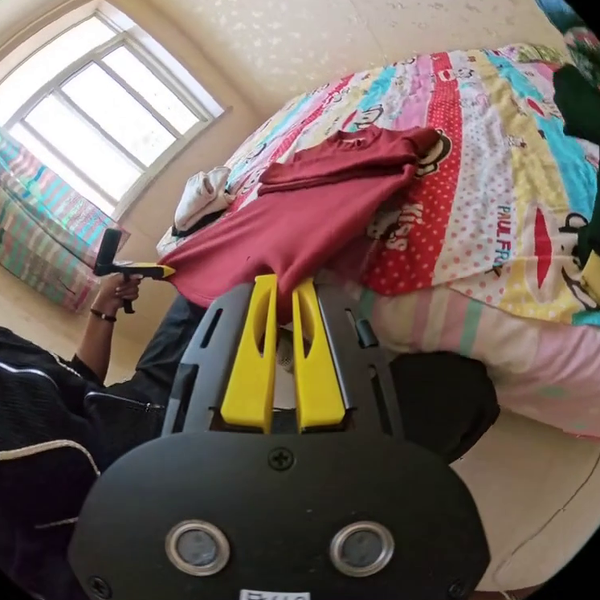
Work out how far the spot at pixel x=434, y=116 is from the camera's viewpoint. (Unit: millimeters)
467mm
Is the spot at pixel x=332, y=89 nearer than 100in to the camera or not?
yes
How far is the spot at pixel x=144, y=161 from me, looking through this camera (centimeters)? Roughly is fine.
139cm
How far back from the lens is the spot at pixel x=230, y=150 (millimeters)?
1700mm
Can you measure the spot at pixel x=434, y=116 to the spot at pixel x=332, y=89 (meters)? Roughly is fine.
1.09m
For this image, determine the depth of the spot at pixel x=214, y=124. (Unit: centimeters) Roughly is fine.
152cm
